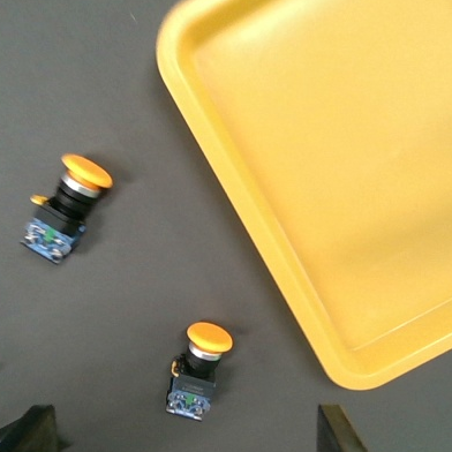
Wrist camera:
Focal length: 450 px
With respect to the image's vertical axis, is the yellow-capped button @ (208, 337) displaced down or up from the yellow tray @ (382, 128)?
Options: up | down
Answer: down
Which side is the yellow-capped button @ (208, 337) on compared to the yellow tray @ (382, 128) in the image, right or left?
Options: left | right
Answer: left
